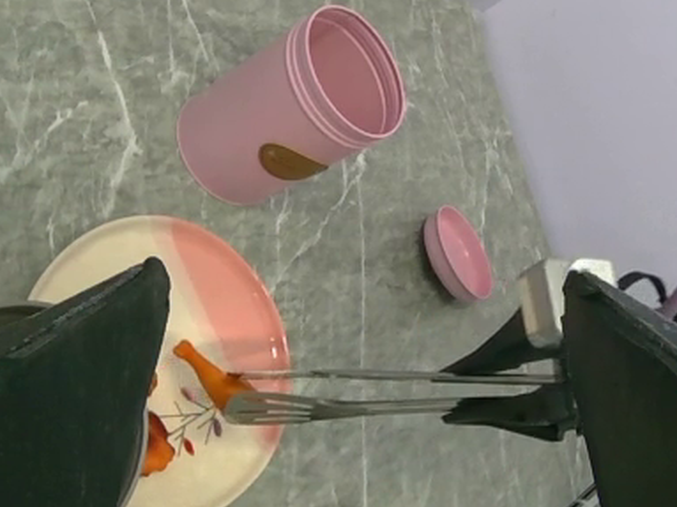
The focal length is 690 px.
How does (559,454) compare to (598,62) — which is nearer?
(559,454)

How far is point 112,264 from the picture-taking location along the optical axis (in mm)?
486

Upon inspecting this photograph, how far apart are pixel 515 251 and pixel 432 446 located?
328mm

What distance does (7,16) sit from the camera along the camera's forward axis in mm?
490

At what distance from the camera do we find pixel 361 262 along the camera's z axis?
682mm

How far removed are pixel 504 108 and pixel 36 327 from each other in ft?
3.198

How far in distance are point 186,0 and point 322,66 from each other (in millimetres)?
154

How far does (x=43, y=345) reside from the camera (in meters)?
0.102

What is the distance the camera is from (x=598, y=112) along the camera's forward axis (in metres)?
0.966

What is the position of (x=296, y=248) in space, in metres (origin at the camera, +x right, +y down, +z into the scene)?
(-0.037, -0.006, 0.625)

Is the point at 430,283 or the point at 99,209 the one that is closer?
the point at 99,209

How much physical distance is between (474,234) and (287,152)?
357 millimetres

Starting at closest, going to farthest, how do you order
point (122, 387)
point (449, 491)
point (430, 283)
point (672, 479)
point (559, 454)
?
point (672, 479)
point (122, 387)
point (449, 491)
point (430, 283)
point (559, 454)

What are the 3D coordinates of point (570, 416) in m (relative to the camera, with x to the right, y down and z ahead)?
(0.128, 0.089, 0.380)

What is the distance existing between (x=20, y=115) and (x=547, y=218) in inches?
30.32

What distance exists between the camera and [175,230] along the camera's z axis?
52.6cm

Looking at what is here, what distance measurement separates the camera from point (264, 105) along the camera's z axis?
496mm

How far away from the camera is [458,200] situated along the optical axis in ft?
2.768

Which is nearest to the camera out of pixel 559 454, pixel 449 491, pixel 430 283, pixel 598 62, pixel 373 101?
pixel 373 101

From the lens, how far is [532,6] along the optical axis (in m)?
1.019

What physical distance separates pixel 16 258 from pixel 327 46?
0.273 m

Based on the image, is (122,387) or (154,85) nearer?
(122,387)

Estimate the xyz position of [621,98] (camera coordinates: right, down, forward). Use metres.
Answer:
(0.402, -0.221, 0.943)
